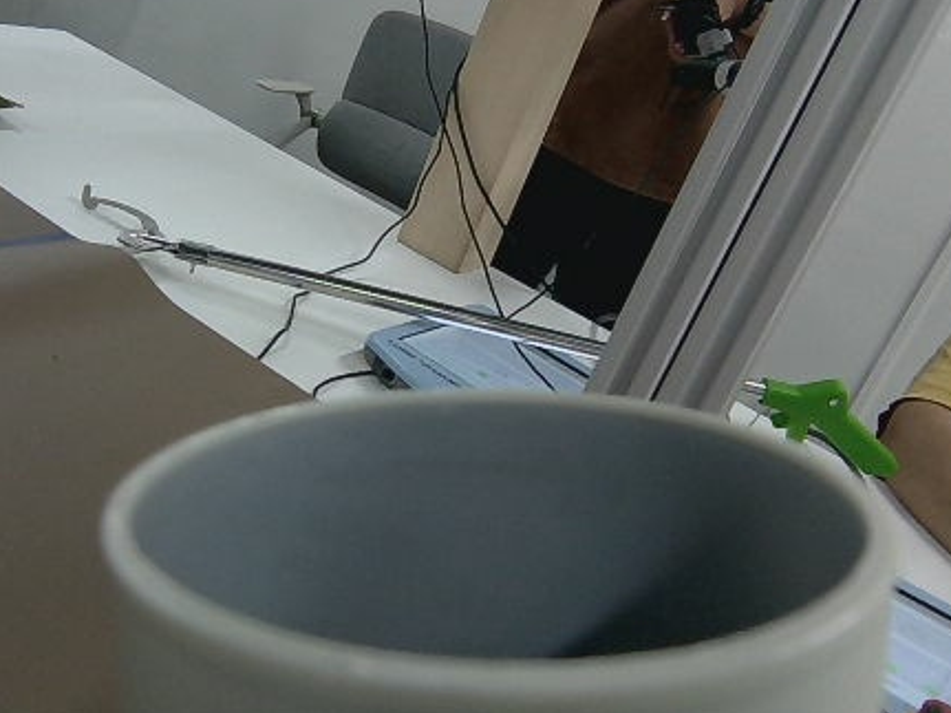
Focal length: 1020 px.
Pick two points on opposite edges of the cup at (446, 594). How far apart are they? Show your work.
Actual size ≈ 8.1 cm
Endpoints: (120, 594), (890, 594)
Size in pixels = 890 − 120 = 770 px
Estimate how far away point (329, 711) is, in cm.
9.2
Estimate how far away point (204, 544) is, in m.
0.136
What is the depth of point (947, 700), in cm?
69.1
